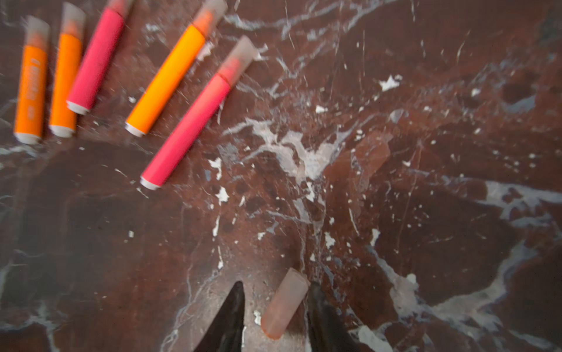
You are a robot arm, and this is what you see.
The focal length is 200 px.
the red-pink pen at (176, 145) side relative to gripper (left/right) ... left
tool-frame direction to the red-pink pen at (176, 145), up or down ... up
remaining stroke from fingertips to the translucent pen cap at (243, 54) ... 12 centimeters
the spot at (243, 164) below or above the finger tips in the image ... above
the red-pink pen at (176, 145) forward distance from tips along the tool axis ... 9 centimeters
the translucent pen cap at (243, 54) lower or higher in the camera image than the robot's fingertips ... higher
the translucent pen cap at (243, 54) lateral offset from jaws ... left by 2 centimeters
